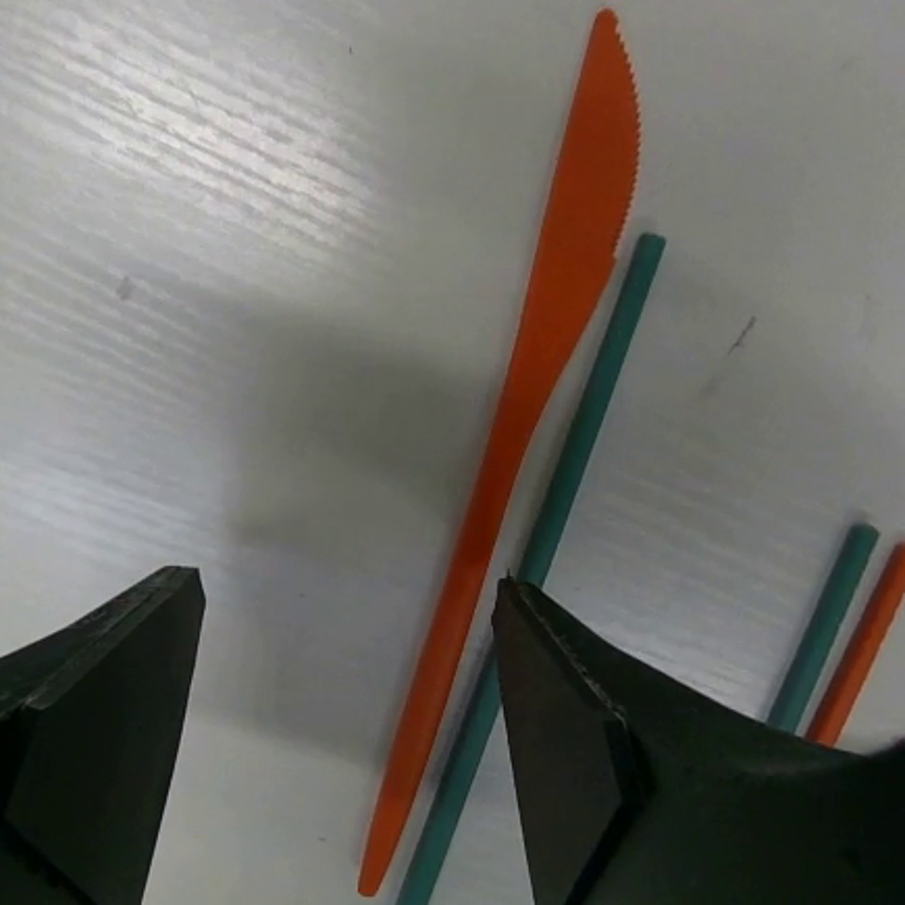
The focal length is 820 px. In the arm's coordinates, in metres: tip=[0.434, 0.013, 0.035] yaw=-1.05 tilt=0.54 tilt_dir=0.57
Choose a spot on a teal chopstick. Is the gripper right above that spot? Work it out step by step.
Teal chopstick: pixel (483, 706)
Going straight down, the gripper lands at: (347, 552)
Error right in the image ≈ 0.029 m
Error up in the image ≈ -0.038 m
Image right, in the arm's axes = (cos(yaw), sin(yaw)) = (cos(-1.05), sin(-1.05)) = (0.498, -0.867)
Image up, in the arm's axes = (-sin(yaw), cos(yaw)) = (0.867, 0.498)
Move = error right × image right + error up × image up = 0.029 × (0.498, -0.867) + (-0.038) × (0.867, 0.498) = (-0.019, -0.044) m
Goal = tip + move = (0.434, 0.013) + (-0.019, -0.044) = (0.415, -0.031) m
Length of the move = √((-0.019)² + (-0.044)²) = 0.048 m
Lined up (within 0.02 m)? 0.048 ≥ 0.02, so no
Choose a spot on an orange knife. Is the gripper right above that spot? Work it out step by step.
Orange knife: pixel (589, 202)
Going straight down, the gripper lands at: (347, 552)
Error right in the image ≈ 0.042 m
Error up in the image ≈ 0.067 m
Image right, in the arm's axes = (cos(yaw), sin(yaw)) = (cos(-1.05), sin(-1.05)) = (0.498, -0.867)
Image up, in the arm's axes = (-sin(yaw), cos(yaw)) = (0.867, 0.498)
Move = error right × image right + error up × image up = 0.042 × (0.498, -0.867) + 0.067 × (0.867, 0.498) = (0.079, -0.003) m
Goal = tip + move = (0.434, 0.013) + (0.079, -0.003) = (0.513, 0.010) m
Length of the move = √(0.079² + (-0.003)²) = 0.079 m
Lined up (within 0.02 m)? 0.079 ≥ 0.02, so no
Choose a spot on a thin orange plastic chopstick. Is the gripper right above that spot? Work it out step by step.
Thin orange plastic chopstick: pixel (899, 571)
Going straight down, the gripper lands at: (347, 552)
Error right in the image ≈ 0.109 m
Error up in the image ≈ 0.000 m
Image right, in the arm's axes = (cos(yaw), sin(yaw)) = (cos(-1.05), sin(-1.05)) = (0.498, -0.867)
Image up, in the arm's axes = (-sin(yaw), cos(yaw)) = (0.867, 0.498)
Move = error right × image right + error up × image up = 0.109 × (0.498, -0.867) + 0.000 × (0.867, 0.498) = (0.054, -0.095) m
Goal = tip + move = (0.434, 0.013) + (0.054, -0.095) = (0.488, -0.082) m
Length of the move = √(0.054² + (-0.095)²) = 0.109 m
Lined up (within 0.02 m)? 0.109 ≥ 0.02, so no
